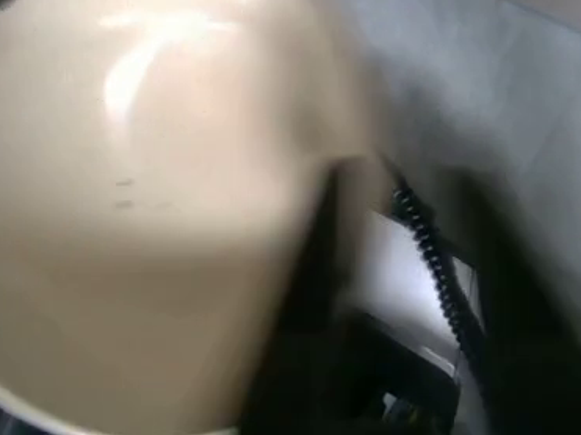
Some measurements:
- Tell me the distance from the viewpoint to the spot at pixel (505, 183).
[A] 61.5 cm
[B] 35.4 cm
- A
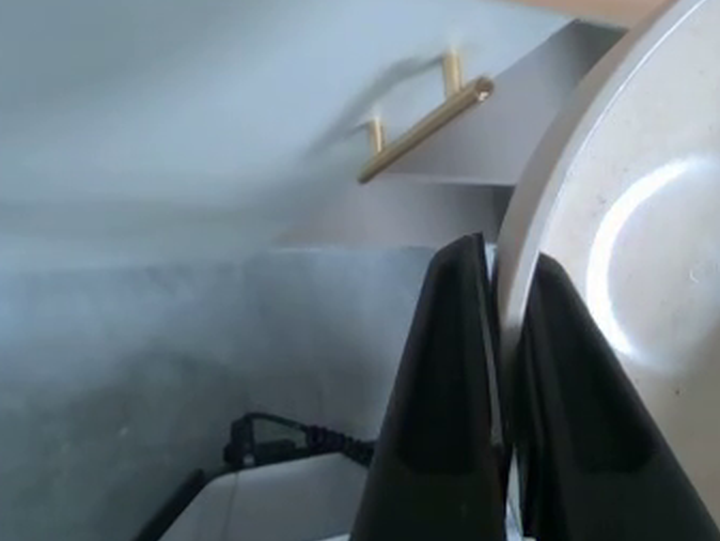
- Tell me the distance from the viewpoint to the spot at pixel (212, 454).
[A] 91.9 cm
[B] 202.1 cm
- A
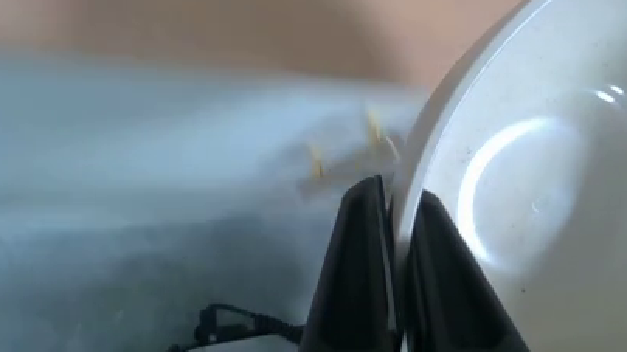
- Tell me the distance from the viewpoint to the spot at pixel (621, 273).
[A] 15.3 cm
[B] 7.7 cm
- A
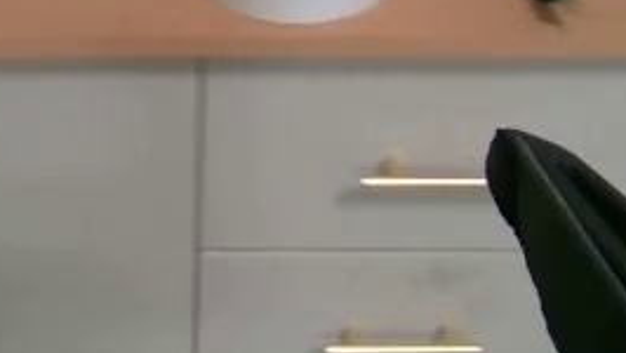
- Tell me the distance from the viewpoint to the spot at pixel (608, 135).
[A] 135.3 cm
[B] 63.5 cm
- B
